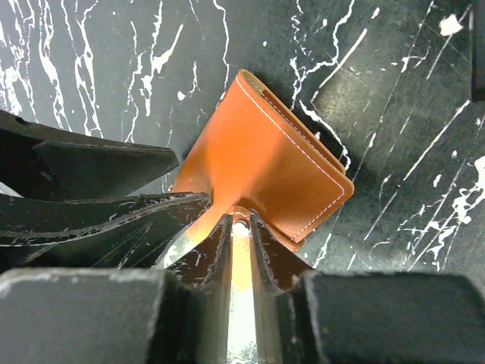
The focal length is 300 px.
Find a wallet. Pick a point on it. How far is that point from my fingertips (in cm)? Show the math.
Where the fingertips would meet: pixel (241, 223), depth ≈ 14.9 cm
Wallet: pixel (255, 158), depth ≈ 14.4 cm
Forward = object depth - fingertip depth = 14.4 - 14.9 = -0.5 cm
Right of the fingertips ≈ 0.6 cm
Down from the fingertips ≈ -3.2 cm
Straight-line distance = sqrt(forward^2 + right^2 + down^2) = sqrt((-0.5)^2 + 0.6^2 + (-3.2)^2) = 3.3 cm
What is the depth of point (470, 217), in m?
0.12
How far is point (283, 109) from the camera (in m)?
0.14
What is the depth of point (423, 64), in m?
0.11
